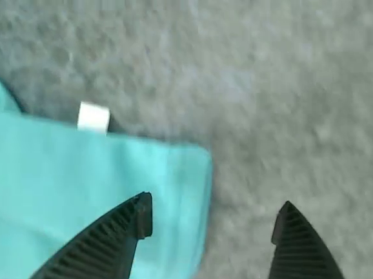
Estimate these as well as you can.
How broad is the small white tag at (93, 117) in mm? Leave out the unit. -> 15
